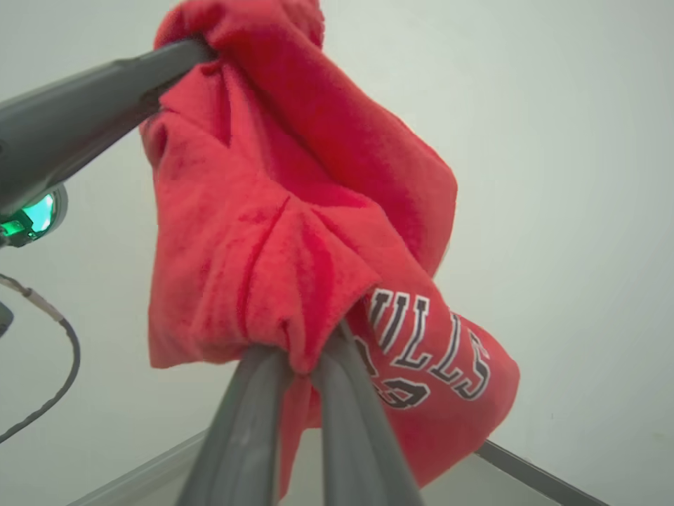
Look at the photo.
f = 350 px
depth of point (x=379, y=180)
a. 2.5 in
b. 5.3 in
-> b
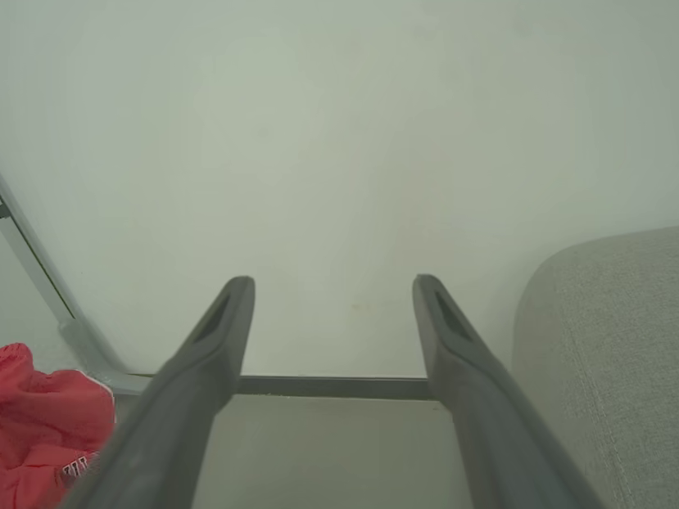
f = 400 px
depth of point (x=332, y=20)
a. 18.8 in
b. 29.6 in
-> a
